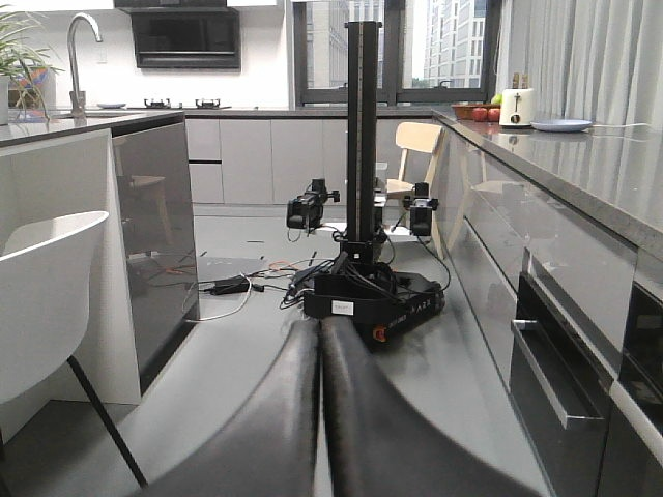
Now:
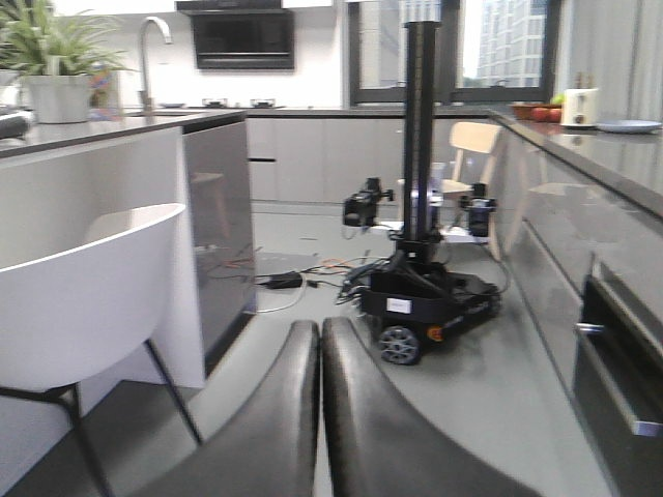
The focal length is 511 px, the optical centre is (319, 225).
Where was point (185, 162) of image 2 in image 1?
[116, 165]
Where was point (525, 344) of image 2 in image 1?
[466, 340]
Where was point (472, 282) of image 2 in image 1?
[416, 280]
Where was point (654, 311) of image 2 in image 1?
[581, 306]
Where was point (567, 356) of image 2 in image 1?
[505, 351]
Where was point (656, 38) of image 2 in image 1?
[586, 40]
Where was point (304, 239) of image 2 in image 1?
[252, 242]
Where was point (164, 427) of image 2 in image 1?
[94, 448]
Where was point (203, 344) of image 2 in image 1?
[137, 357]
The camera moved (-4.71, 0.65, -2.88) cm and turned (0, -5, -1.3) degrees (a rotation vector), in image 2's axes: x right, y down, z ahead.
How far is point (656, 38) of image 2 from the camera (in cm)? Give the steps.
In image 1: (586, 40)
Lens distortion: small
Without the rotation = (586, 40) rotated by (0, 5, 1.3) degrees = (650, 37)
Parallax in x = 650 - 656 = -6 px, too small to triangulate
Depth: about 247.6 cm
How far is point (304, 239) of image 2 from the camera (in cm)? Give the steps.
In image 1: (252, 242)
Lens distortion: small
Without the rotation = (252, 242) rotated by (0, 5, 1.3) degrees = (297, 241)
Parallax in x = 297 - 304 = -7 px, too small to triangulate
Depth: about 354.3 cm
